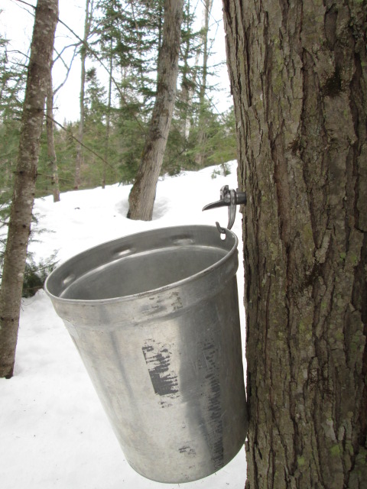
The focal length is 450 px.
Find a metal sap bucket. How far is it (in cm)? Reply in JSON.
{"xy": [162, 344], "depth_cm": 55.9}
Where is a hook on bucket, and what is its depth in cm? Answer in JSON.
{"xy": [229, 202], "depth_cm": 64.3}
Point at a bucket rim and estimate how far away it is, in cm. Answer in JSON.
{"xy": [151, 290], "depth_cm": 51.6}
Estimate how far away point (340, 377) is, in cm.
56.0
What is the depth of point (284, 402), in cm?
60.8
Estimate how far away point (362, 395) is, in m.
0.557
